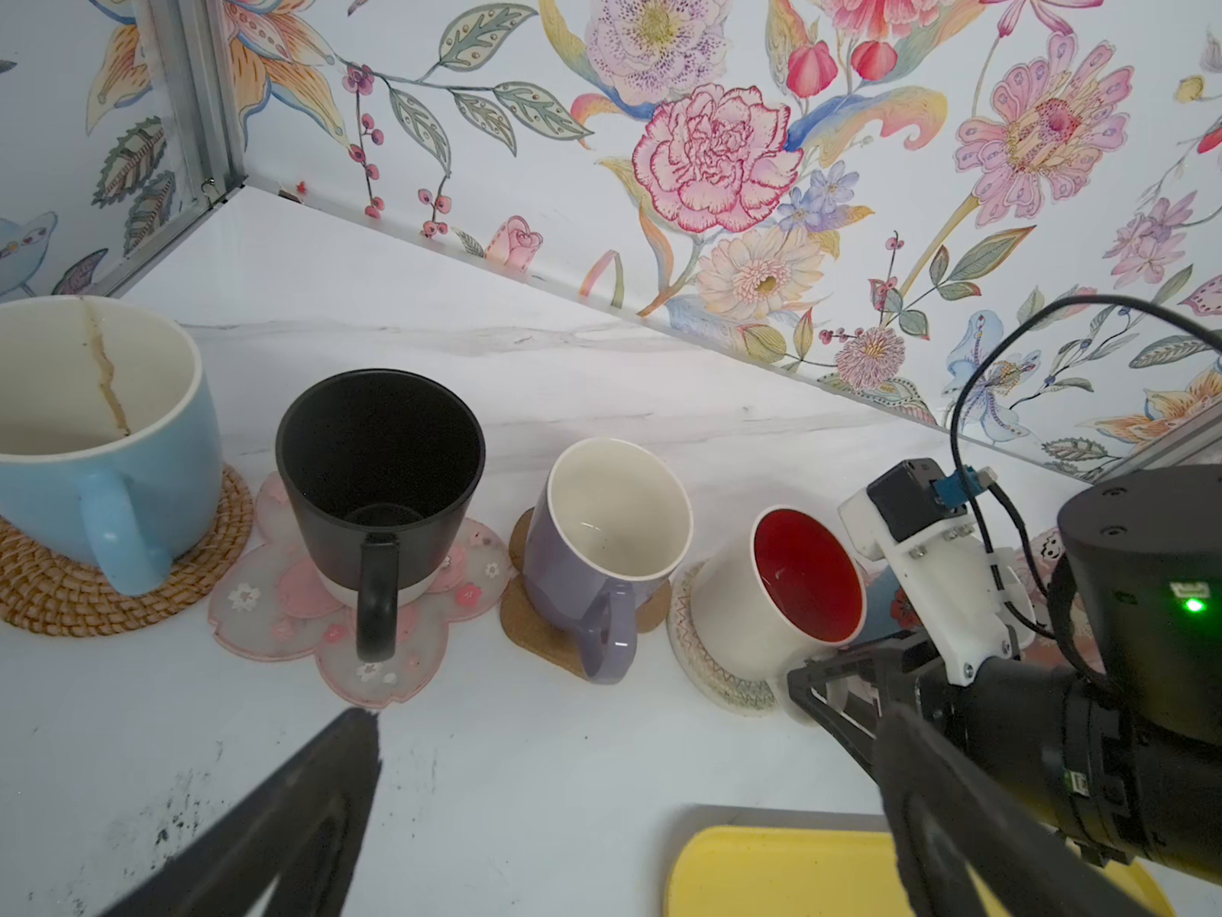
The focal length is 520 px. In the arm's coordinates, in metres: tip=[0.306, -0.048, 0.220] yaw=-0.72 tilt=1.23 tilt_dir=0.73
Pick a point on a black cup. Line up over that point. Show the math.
Black cup: at (377, 476)
Going straight down, the gripper lands at: (464, 874)
Gap right in the picture ≈ -0.089 m
Gap up in the picture ≈ 0.168 m
Picture right, in the arm's axes = (cos(yaw), sin(yaw)) = (cos(-0.72), sin(-0.72)) = (0.752, -0.659)
Picture up, in the arm's axes = (-sin(yaw), cos(yaw)) = (0.659, 0.752)
Move = gap right × picture right + gap up × picture up = -0.089 × (0.752, -0.659) + 0.168 × (0.659, 0.752) = (0.044, 0.185) m
Target = tip + move = (0.306, -0.048) + (0.044, 0.185) = (0.350, 0.137) m
Distance to move = √(0.044² + 0.185²) = 0.190 m
Already lined up (within 0.02 m)? 0.190 ≥ 0.02, so no
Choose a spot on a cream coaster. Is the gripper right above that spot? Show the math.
Cream coaster: at (712, 675)
Going straight down, the gripper lands at: (464, 874)
Gap right in the picture ≈ 0.139 m
Gap up in the picture ≈ 0.101 m
Picture right, in the arm's axes = (cos(yaw), sin(yaw)) = (cos(-0.72), sin(-0.72)) = (0.752, -0.659)
Picture up, in the arm's axes = (-sin(yaw), cos(yaw)) = (0.659, 0.752)
Move = gap right × picture right + gap up × picture up = 0.139 × (0.752, -0.659) + 0.101 × (0.659, 0.752) = (0.171, -0.016) m
Target = tip + move = (0.306, -0.048) + (0.171, -0.016) = (0.477, -0.064) m
Distance to move = √(0.171² + (-0.016)²) = 0.172 m
Lined up (within 0.02 m)? 0.172 ≥ 0.02, so no
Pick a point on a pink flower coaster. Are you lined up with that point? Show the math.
Pink flower coaster: at (282, 627)
Going straight down, the gripper lands at: (464, 874)
Gap right in the picture ≈ -0.113 m
Gap up in the picture ≈ 0.092 m
Picture right, in the arm's axes = (cos(yaw), sin(yaw)) = (cos(-0.72), sin(-0.72)) = (0.752, -0.659)
Picture up, in the arm's axes = (-sin(yaw), cos(yaw)) = (0.659, 0.752)
Move = gap right × picture right + gap up × picture up = -0.113 × (0.752, -0.659) + 0.092 × (0.659, 0.752) = (-0.024, 0.144) m
Target = tip + move = (0.306, -0.048) + (-0.024, 0.144) = (0.282, 0.096) m
Distance to move = √((-0.024)² + 0.144²) = 0.146 m
Lined up (within 0.02 m)? 0.146 ≥ 0.02, so no
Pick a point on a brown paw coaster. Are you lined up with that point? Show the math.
Brown paw coaster: at (536, 635)
Going straight down, the gripper lands at: (464, 874)
Gap right in the picture ≈ 0.021 m
Gap up in the picture ≈ 0.108 m
Picture right, in the arm's axes = (cos(yaw), sin(yaw)) = (cos(-0.72), sin(-0.72)) = (0.752, -0.659)
Picture up, in the arm's axes = (-sin(yaw), cos(yaw)) = (0.659, 0.752)
Move = gap right × picture right + gap up × picture up = 0.021 × (0.752, -0.659) + 0.108 × (0.659, 0.752) = (0.087, 0.067) m
Target = tip + move = (0.306, -0.048) + (0.087, 0.067) = (0.393, 0.019) m
Distance to move = √(0.087² + 0.067²) = 0.110 m
Lined up (within 0.02 m)? 0.110 ≥ 0.02, so no
